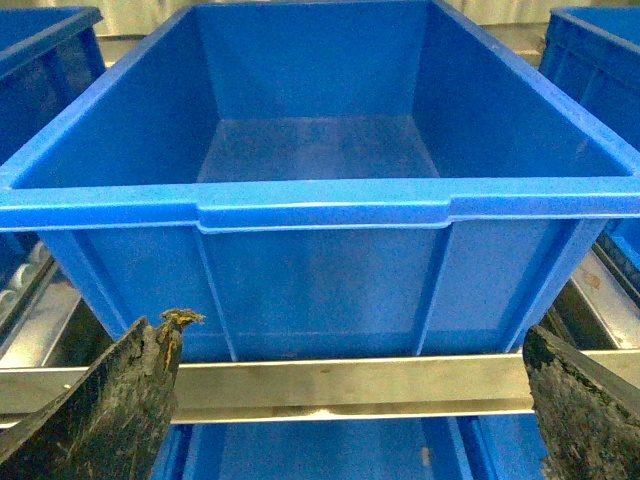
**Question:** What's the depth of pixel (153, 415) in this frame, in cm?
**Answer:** 8.6 centimetres

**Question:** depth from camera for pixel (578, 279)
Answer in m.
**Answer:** 0.359 metres

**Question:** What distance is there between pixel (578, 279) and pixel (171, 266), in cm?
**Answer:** 34.6 centimetres

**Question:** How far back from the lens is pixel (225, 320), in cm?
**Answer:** 25.5 centimetres

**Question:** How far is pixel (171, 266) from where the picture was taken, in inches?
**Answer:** 8.8 inches

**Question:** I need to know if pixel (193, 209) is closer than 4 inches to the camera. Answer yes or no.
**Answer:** no

